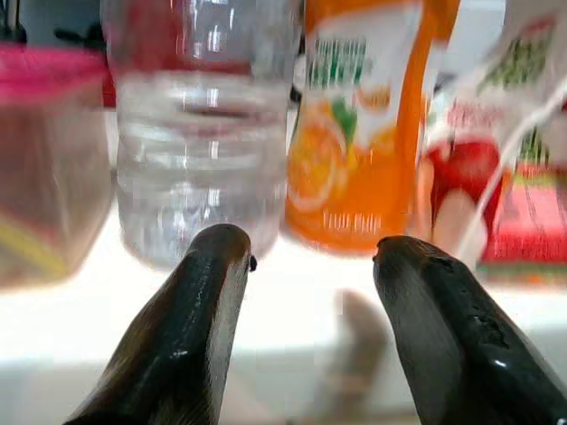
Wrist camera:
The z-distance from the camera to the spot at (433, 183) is 0.146 m.
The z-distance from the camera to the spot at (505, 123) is 0.135 m.
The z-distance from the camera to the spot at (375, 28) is 0.119 m.
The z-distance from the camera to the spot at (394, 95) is 0.126 m.
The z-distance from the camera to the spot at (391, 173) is 0.135 m.
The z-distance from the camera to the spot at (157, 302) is 0.064 m.
